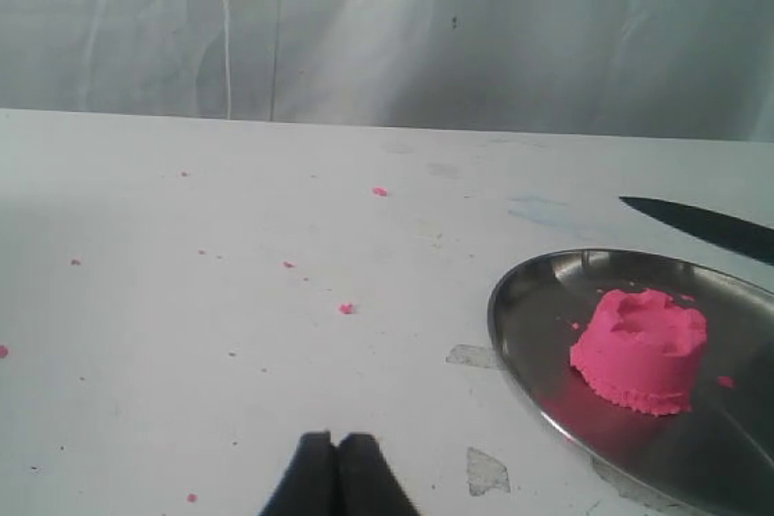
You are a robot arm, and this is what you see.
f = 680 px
Question: Which way should I jog the tool to line it up with the plate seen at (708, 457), left or right?
Answer: Right.

Question: After a 30 centimeters push forward along its pointing axis, is the end effector still shy of the plate?
Answer: No.

